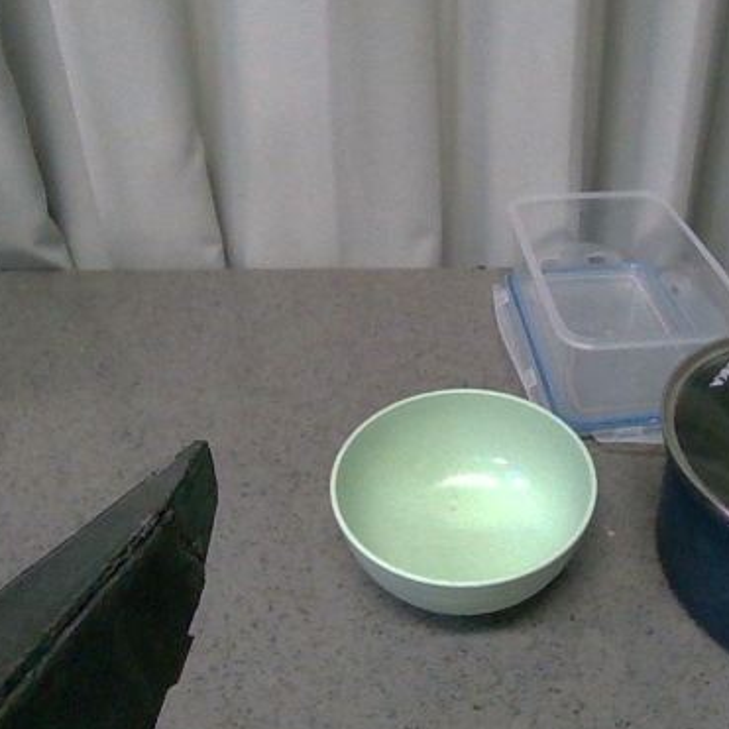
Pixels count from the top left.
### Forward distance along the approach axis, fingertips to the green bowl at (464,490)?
approximately 253 millimeters

